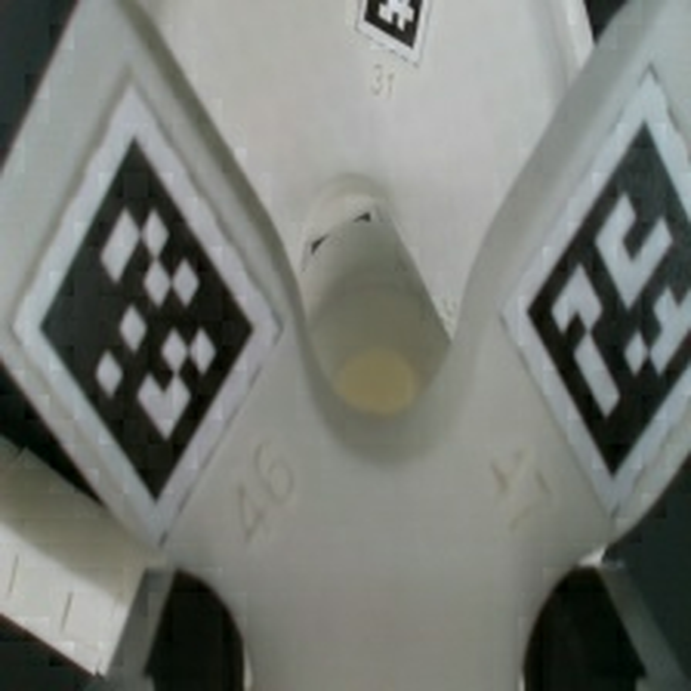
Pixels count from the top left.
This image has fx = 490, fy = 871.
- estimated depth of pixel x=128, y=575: 19.0 cm
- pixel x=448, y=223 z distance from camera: 20.0 cm
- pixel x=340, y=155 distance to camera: 19.1 cm
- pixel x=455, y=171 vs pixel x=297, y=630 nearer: pixel x=297, y=630
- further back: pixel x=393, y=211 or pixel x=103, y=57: pixel x=393, y=211
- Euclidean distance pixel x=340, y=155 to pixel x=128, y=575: 12.4 cm
